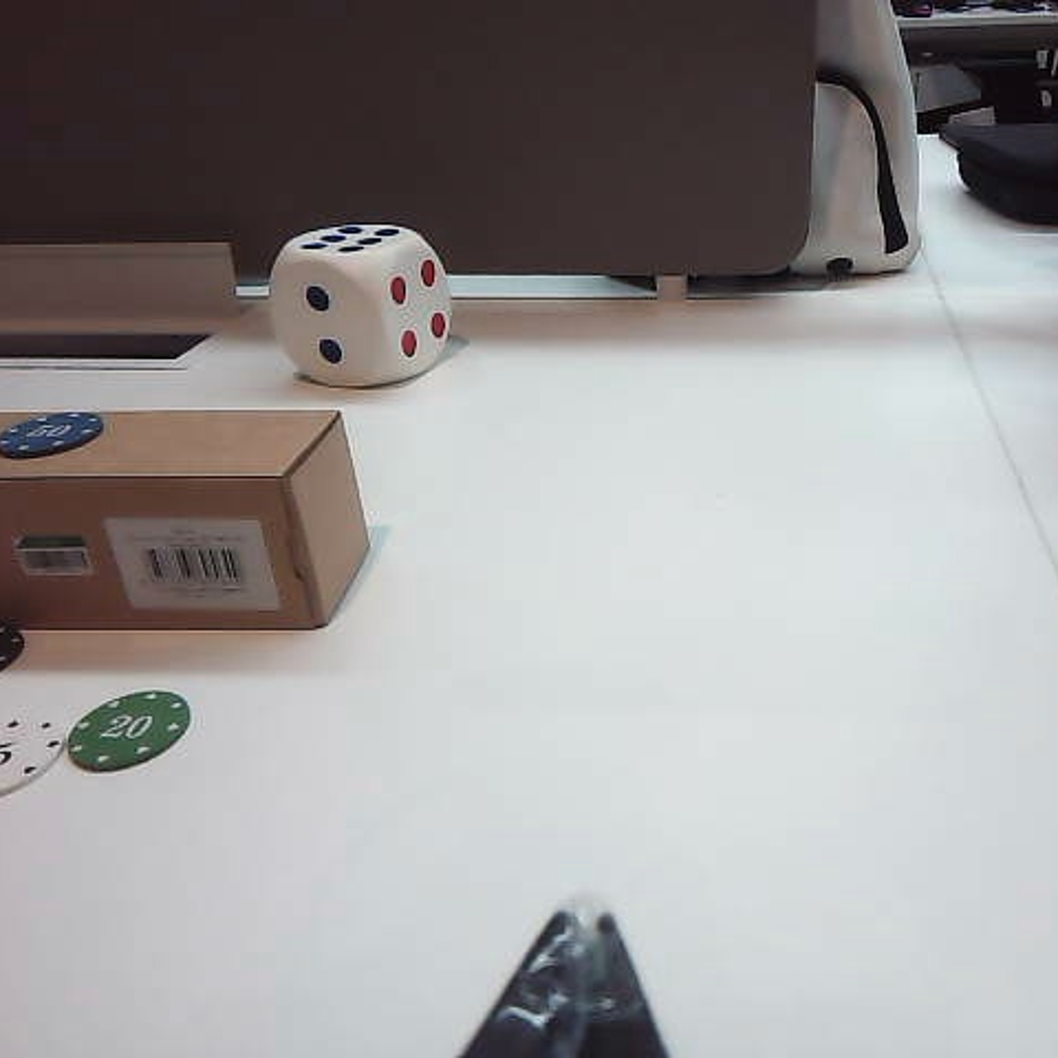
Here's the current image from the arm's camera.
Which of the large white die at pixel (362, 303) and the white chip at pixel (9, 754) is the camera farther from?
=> the large white die
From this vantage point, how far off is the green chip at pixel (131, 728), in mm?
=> about 347 millimetres
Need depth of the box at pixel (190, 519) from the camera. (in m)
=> about 0.376 metres
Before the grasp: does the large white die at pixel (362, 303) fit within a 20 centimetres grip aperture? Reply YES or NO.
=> YES
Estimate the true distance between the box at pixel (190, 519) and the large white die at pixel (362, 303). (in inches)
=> about 9.7 inches
